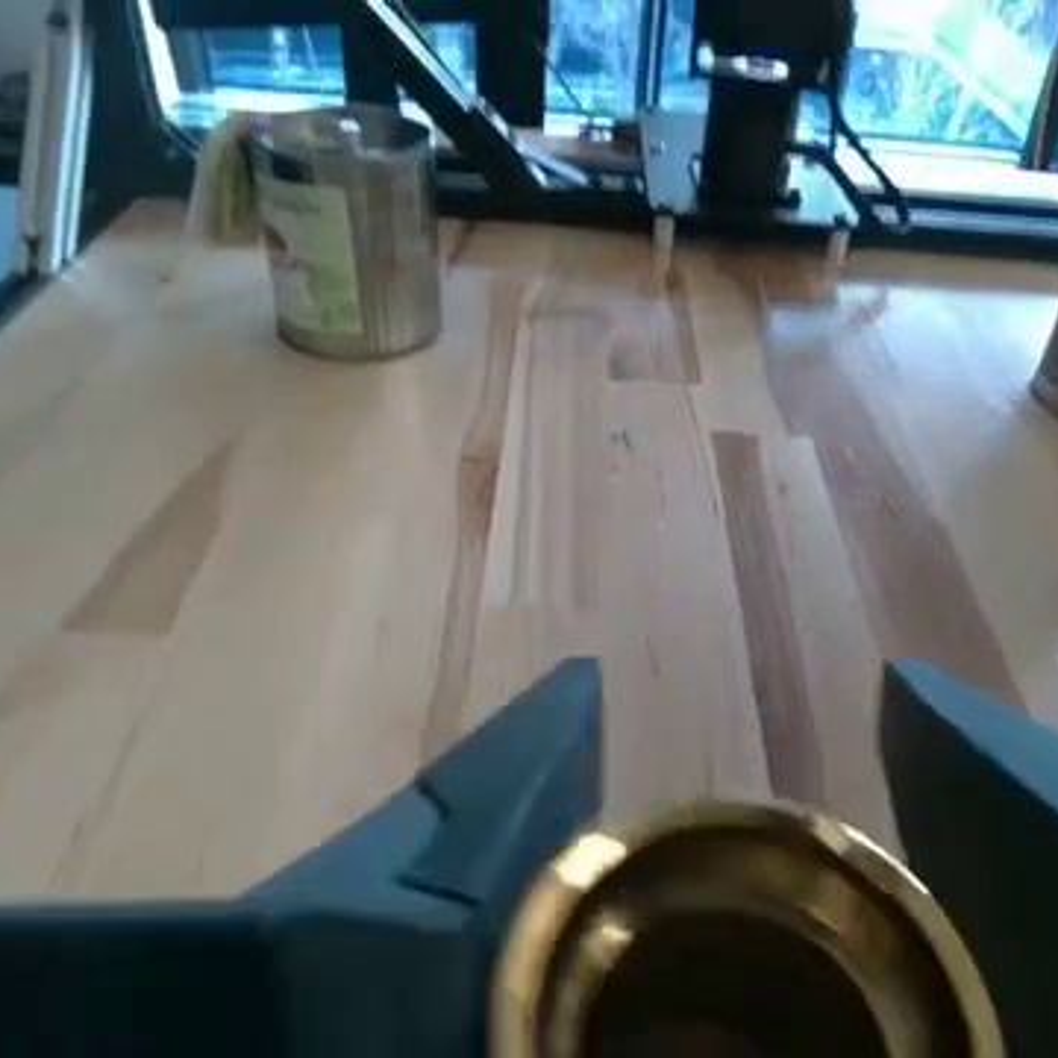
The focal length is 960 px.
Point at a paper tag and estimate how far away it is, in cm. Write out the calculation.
Location: (301, 207)
Edges: (301, 184), (319, 330)
Span in the image = √((319 − 301)² + (330 − 184)²) = 147 px
Physical span ≈ 6.2 cm
Distance from the camera = focal length × physical span / span in the image = 960 × 6.2 / 147 = 40.5 cm
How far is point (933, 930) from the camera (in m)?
0.078
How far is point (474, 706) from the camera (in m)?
0.282
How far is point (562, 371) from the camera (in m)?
0.441
